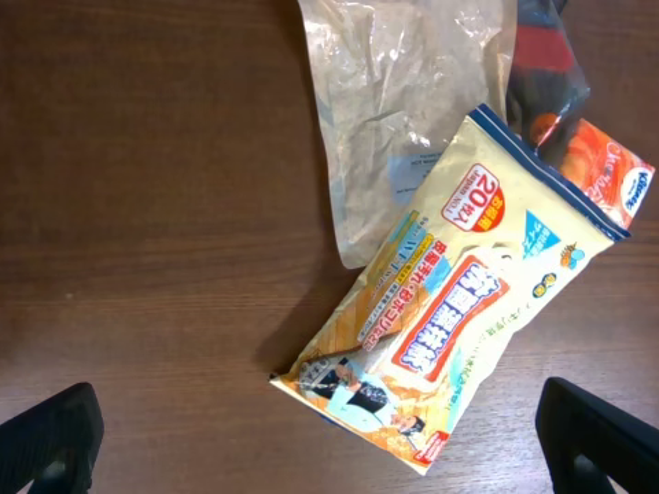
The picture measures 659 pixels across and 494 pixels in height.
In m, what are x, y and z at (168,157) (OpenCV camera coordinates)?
(-0.105, -0.059, 0.288)

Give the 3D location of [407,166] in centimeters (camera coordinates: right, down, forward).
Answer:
(5.1, -5.2, 29.3)

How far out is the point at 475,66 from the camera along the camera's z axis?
0.978 ft

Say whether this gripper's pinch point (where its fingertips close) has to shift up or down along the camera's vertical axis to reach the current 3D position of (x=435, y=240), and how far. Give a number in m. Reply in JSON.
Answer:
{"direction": "up", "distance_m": 0.038}

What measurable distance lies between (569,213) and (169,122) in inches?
10.43

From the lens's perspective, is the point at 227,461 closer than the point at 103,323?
No

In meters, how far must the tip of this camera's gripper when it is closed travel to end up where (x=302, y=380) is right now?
0.197

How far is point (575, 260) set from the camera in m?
0.294

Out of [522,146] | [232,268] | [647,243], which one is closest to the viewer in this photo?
[522,146]

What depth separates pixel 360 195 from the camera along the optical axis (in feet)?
0.979

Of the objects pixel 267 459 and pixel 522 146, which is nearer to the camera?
pixel 522 146

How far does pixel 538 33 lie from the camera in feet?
0.970

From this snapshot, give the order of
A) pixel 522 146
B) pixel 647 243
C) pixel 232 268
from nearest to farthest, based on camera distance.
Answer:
pixel 522 146, pixel 232 268, pixel 647 243

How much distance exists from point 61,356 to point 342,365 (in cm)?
18.2

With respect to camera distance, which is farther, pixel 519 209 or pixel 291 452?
pixel 291 452

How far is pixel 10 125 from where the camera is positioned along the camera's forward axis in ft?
0.884

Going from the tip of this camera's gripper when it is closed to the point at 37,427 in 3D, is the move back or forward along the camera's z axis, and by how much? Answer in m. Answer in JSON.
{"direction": "back", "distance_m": 0.021}

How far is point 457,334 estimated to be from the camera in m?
0.289

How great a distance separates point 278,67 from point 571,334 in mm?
300

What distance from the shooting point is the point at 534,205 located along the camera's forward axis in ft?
0.922

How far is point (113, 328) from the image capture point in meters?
0.289

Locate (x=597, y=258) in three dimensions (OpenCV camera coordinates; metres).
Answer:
(0.212, 0.009, 0.353)

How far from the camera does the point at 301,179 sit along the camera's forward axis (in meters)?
0.306

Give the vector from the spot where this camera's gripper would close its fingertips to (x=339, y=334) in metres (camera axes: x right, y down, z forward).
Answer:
(0.009, 0.023, 0.194)

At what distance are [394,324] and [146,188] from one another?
0.595 ft

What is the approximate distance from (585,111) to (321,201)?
216 millimetres

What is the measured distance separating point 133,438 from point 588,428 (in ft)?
0.976
